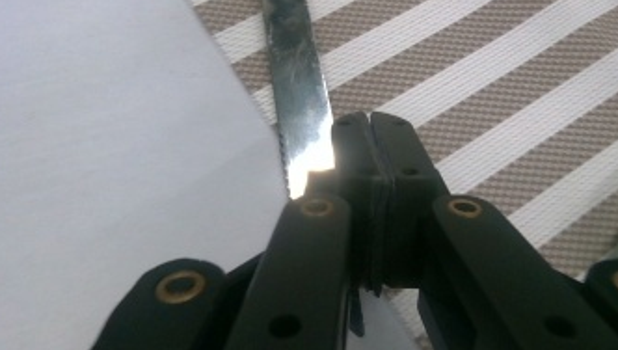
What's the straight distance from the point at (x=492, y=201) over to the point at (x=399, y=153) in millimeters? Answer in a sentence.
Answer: I get 37 millimetres.
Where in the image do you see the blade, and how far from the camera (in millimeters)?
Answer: (x=296, y=94), 114 millimetres
